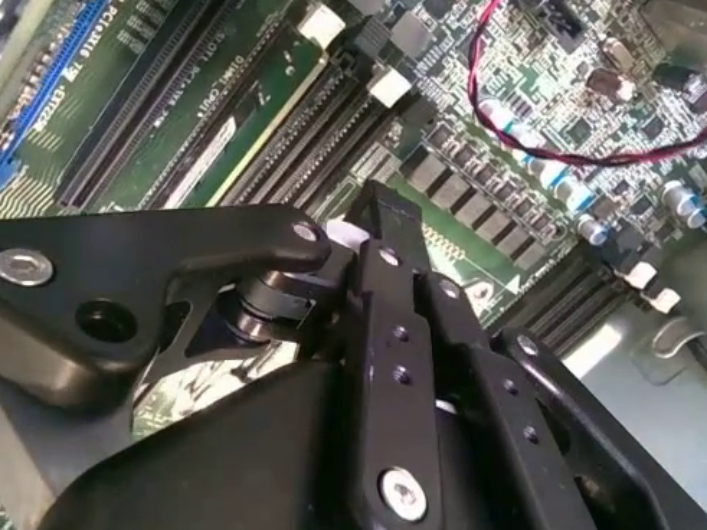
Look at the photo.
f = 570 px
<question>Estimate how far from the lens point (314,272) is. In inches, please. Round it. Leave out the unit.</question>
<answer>4</answer>
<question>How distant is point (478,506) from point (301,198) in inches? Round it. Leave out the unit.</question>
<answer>4</answer>
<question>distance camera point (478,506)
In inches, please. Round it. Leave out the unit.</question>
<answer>3</answer>
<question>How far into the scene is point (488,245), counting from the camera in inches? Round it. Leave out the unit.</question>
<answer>7</answer>
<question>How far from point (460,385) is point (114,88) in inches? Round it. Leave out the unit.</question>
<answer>4</answer>
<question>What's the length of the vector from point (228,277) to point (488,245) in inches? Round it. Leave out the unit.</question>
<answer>4</answer>
